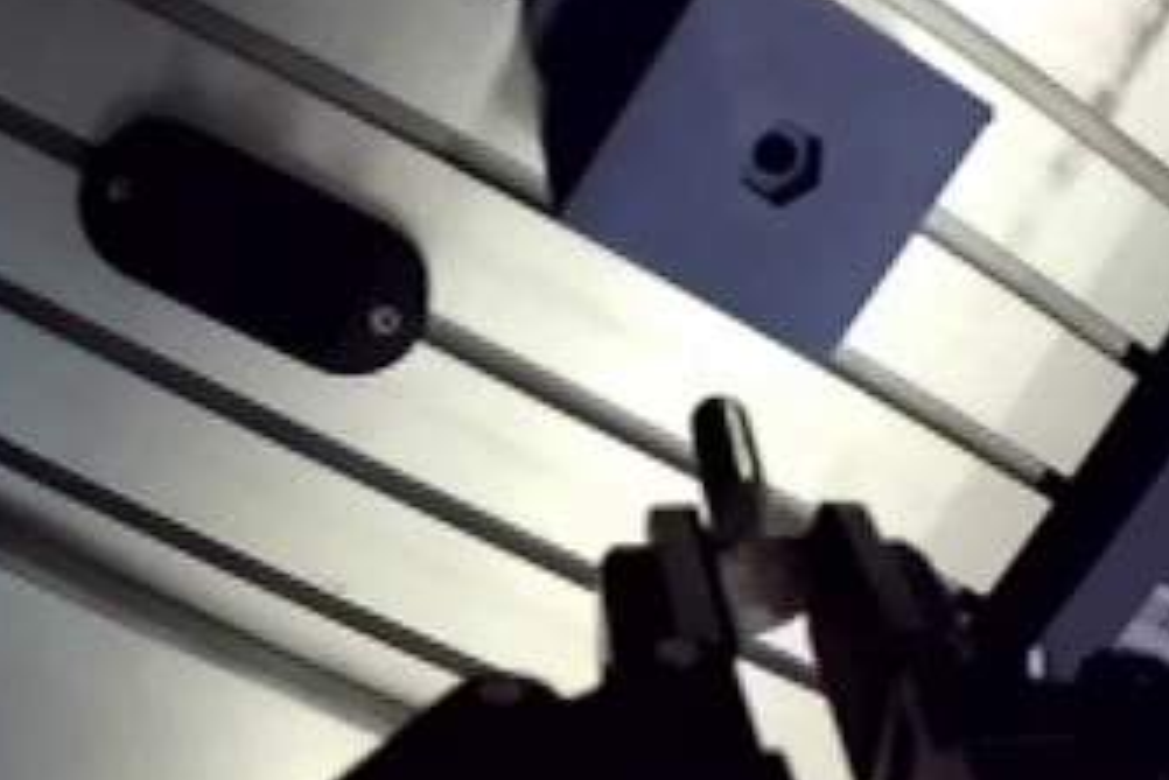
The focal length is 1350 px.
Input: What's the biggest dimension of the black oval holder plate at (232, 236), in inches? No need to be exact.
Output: ~4 in
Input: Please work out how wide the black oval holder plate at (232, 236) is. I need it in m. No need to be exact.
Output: ~0.04 m
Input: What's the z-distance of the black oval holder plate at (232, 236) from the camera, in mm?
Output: ~354 mm
